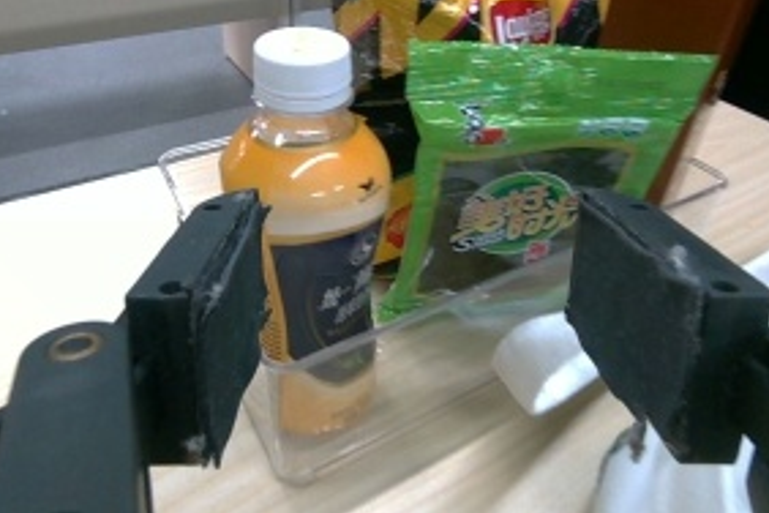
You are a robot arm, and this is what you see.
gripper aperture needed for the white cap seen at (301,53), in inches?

1.1 inches

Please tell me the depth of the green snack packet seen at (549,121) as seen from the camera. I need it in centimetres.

22.9 centimetres

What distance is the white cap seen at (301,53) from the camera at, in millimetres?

182 millimetres

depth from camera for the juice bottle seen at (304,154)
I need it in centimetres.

19.1 centimetres

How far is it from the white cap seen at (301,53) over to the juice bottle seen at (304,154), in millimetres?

32 millimetres

